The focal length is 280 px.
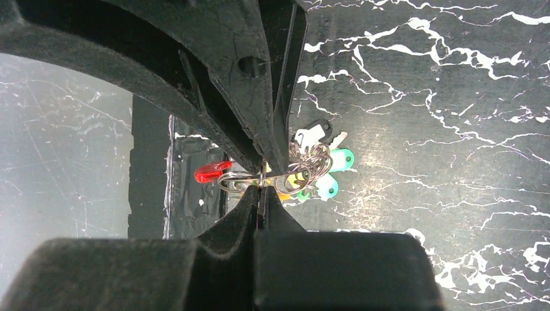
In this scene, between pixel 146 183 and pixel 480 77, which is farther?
pixel 146 183

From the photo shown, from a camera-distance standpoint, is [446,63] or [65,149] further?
[65,149]

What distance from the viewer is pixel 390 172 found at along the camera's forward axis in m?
0.29

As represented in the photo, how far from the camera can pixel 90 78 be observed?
1.129ft

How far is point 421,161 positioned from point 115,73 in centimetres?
28.4

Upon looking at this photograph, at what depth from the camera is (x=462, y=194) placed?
280 mm

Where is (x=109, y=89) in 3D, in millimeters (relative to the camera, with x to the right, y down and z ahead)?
(-202, -84, 340)

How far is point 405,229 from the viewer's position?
292mm

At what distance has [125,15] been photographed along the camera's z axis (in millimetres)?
70

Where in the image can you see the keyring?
(240, 182)

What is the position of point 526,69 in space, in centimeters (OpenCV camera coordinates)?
(23.8, -8.4, 26.3)

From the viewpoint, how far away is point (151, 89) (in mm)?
89

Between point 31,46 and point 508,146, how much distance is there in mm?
350

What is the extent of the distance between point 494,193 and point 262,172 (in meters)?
0.26

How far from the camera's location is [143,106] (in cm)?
33.3

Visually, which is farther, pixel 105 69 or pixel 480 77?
pixel 480 77

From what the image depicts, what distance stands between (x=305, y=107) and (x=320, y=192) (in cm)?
9.3

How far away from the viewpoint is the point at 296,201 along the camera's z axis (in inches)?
12.22
